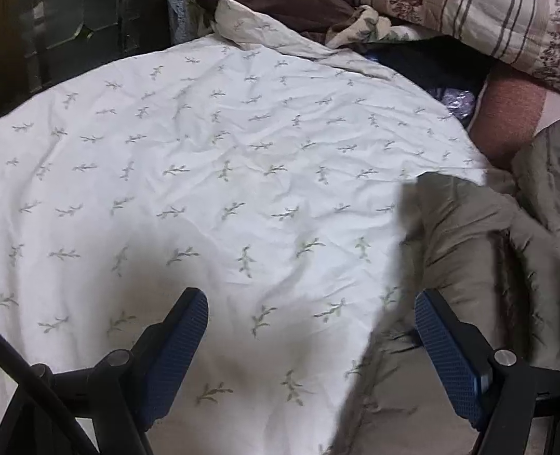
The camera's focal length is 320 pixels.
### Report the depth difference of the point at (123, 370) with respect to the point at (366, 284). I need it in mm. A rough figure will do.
About -178 millimeters

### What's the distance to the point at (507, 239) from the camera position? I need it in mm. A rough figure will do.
About 217 millimeters

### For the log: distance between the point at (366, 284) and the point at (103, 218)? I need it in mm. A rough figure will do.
About 226 millimeters

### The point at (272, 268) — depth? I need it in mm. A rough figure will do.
About 246 millimeters

